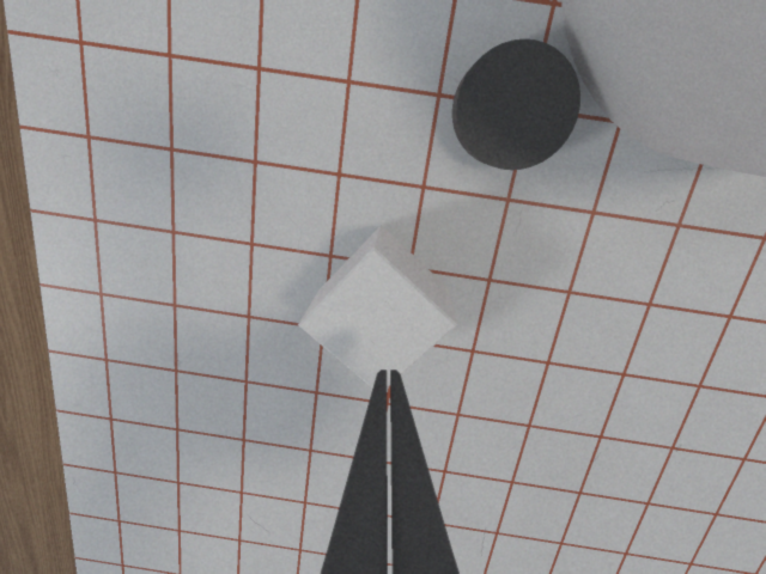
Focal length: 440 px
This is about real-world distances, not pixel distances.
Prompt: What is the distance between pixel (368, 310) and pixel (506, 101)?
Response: 9.0 cm

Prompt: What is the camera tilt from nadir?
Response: 19 deg

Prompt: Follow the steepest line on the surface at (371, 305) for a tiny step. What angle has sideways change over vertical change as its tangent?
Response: 90 deg

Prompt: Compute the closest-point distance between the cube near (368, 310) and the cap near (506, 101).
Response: 4.6 cm

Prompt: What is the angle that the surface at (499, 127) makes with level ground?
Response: 0 deg

